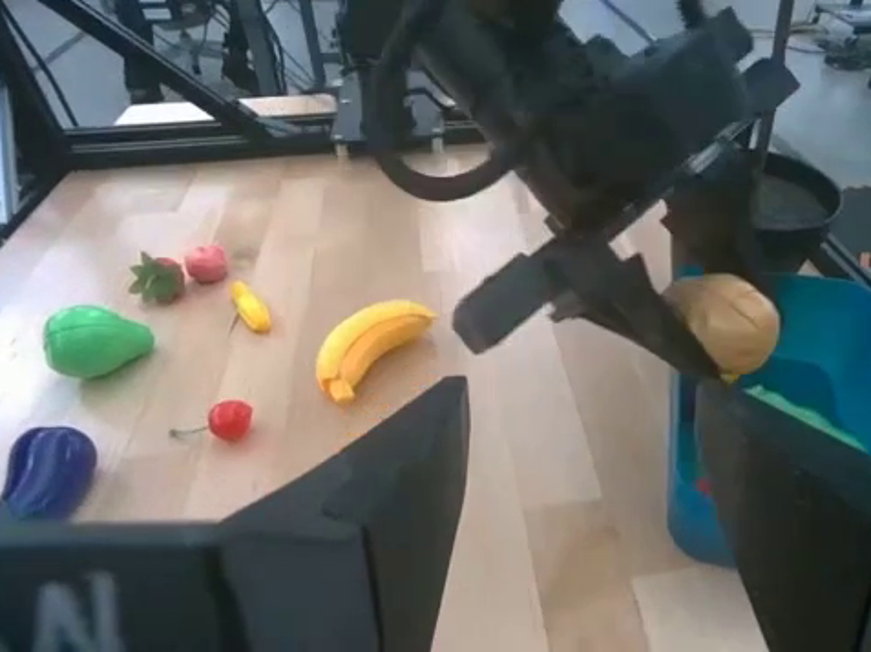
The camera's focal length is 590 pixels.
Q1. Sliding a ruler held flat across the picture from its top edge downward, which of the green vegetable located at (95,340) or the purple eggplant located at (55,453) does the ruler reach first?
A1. the green vegetable

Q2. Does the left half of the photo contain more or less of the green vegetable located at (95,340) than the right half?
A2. more

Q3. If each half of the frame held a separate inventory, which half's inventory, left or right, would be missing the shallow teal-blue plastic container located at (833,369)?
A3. left

